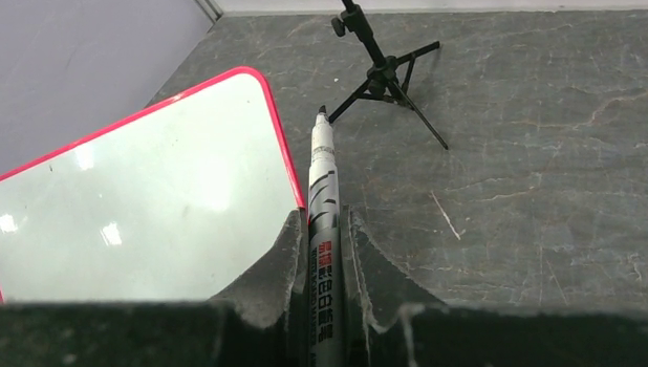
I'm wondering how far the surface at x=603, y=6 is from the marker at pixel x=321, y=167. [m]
roughly 0.552 metres
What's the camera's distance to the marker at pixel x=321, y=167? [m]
Close to 0.157 metres.
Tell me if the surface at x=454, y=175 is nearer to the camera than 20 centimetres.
no
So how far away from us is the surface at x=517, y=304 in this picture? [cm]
Approximately 38.9 centimetres.
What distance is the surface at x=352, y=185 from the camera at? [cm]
It's about 55.4 centimetres away.
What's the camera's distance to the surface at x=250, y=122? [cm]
39.1 centimetres.
